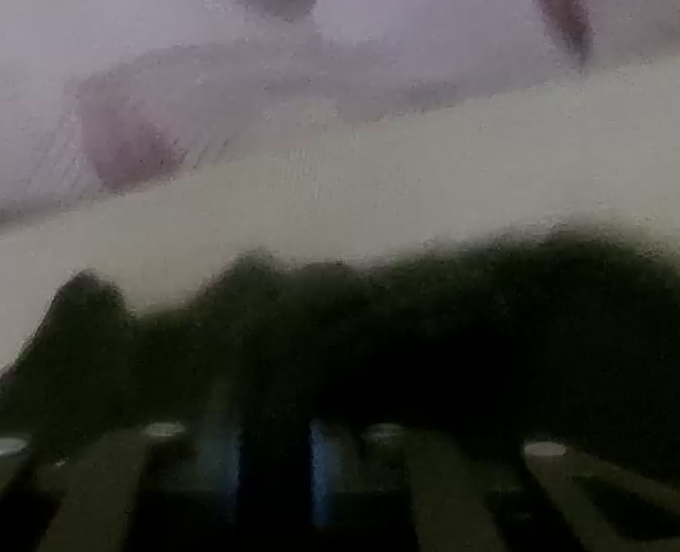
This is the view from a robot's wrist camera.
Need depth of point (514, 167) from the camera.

About 31.0 cm.

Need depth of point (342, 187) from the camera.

About 35.4 cm.

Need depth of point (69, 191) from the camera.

About 45.7 cm.

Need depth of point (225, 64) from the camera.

About 38.5 cm.

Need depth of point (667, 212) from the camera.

About 25.2 cm.

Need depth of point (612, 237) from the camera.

About 24.1 cm.

